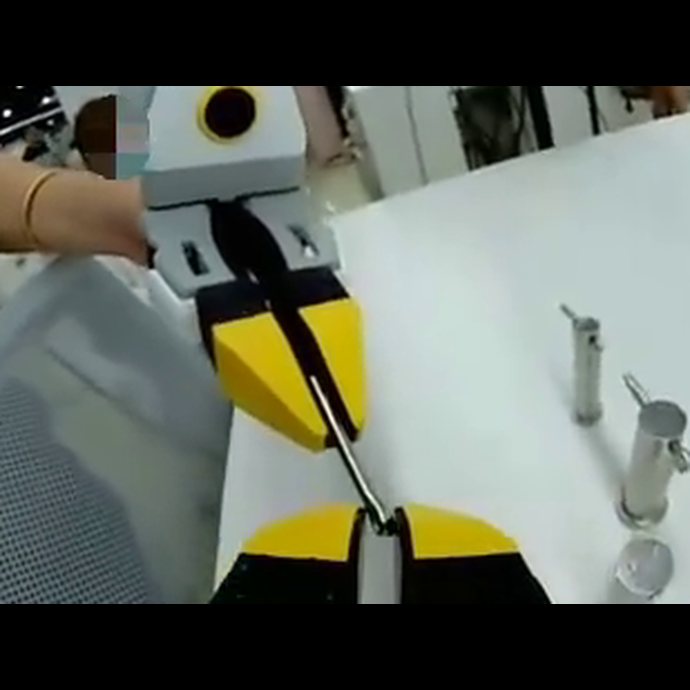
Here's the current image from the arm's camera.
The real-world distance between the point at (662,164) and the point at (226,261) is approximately 49 centimeters.
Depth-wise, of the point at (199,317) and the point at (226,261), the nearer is the point at (199,317).
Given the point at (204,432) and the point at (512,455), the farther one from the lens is the point at (204,432).
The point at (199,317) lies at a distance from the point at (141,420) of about 20 centimeters.
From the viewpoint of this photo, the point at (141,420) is 31 centimeters away.
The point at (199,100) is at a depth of 16 centimeters.
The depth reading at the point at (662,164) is 42 centimeters.
